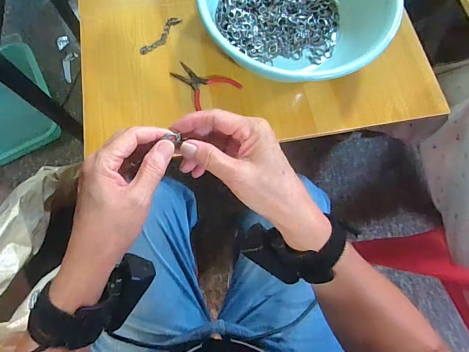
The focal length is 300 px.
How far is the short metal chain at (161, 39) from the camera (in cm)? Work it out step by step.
Opposite edges: (178, 18), (144, 55)
True span ≈ 9.1 cm
Span in pixels = √((178 - 144)² + (55 - 18)²) = 50 px
Depth = focal length · true span / span in pixels = 300 · 9.1 / 50 = 54.6 cm
